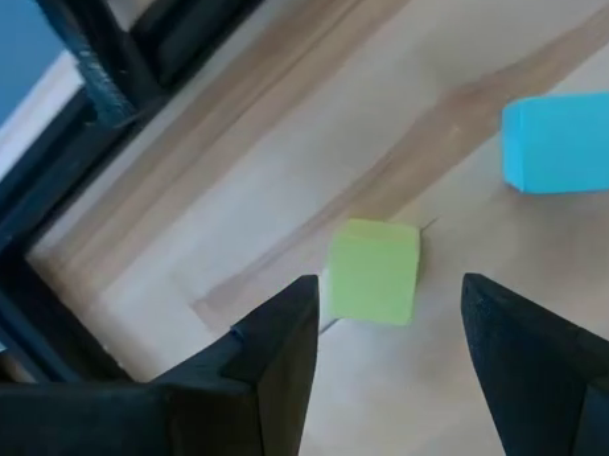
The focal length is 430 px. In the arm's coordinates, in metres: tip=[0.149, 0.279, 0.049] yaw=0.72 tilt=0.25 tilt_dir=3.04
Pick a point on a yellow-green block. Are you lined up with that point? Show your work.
Yellow-green block: pixel (373, 257)
Spot straight below the gripper: (405, 262)
Gap right in the image ~ -0.011 m
Gap up in the image ~ 0.001 m
Image right, in the arm's axes = (cos(yaw), sin(yaw)) = (cos(0.72), sin(0.72)) = (0.752, 0.659)
Image up, in the arm's axes = (-sin(yaw), cos(yaw)) = (-0.659, 0.752)
Move = gap right * image right + gap up * image up = -0.011 * (0.752, 0.659) + 0.001 * (-0.659, 0.752) = (-0.009, -0.006) m
Goal = tip + move = (0.149, 0.279) + (-0.009, -0.006) = (0.140, 0.273) m
Distance to move = sqrt((-0.009)**2 + (-0.006)**2) = 0.011 m
Lined up (within 0.02 m)? 0.011 < 0.02, so yes
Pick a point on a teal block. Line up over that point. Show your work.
Teal block: pixel (563, 134)
Spot straight below the gripper: (405, 262)
Gap right in the image ~ 0.047 m
Gap up in the image ~ 0.041 m
Image right, in the arm's axes = (cos(yaw), sin(yaw)) = (cos(0.72), sin(0.72)) = (0.752, 0.659)
Image up, in the arm's axes = (-sin(yaw), cos(yaw)) = (-0.659, 0.752)
Move = gap right * image right + gap up * image up = 0.047 * (0.752, 0.659) + 0.041 * (-0.659, 0.752) = (0.008, 0.062) m
Goal = tip + move = (0.149, 0.279) + (0.008, 0.062) = (0.157, 0.341) m
Distance to move = sqrt(0.008**2 + 0.062**2) = 0.063 m
Already lined up (within 0.02 m)? 0.063 >= 0.02, so no
